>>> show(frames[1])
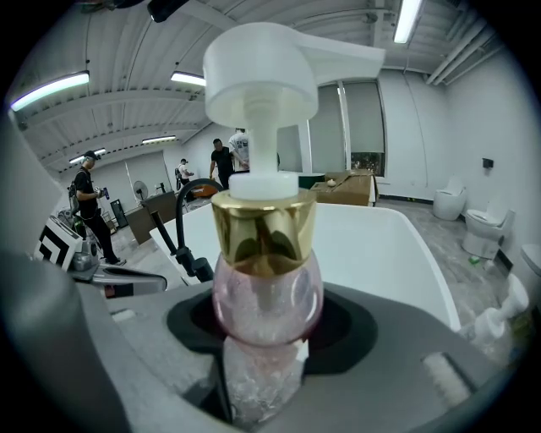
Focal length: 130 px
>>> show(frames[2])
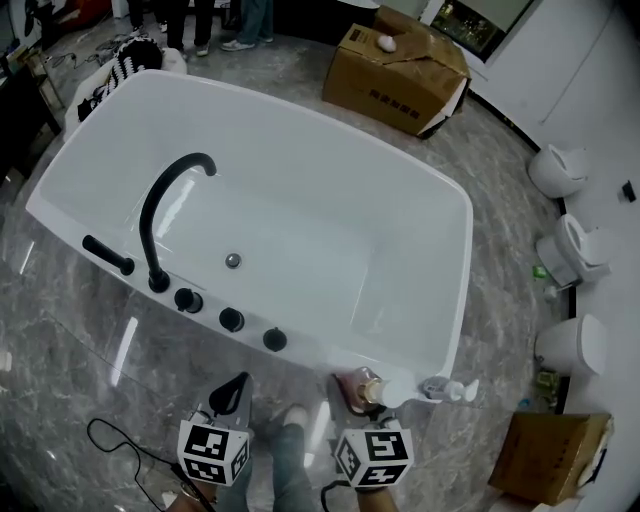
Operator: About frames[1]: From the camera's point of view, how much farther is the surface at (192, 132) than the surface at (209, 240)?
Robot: by 3.69 meters
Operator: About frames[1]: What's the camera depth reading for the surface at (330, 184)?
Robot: Maybe 1.70 meters.
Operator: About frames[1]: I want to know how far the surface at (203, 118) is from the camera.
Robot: Estimated at 3.60 meters.
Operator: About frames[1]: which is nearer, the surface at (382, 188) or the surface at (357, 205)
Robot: the surface at (357, 205)
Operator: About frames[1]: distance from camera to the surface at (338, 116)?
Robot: The camera is 2.24 meters from the surface at (338, 116).
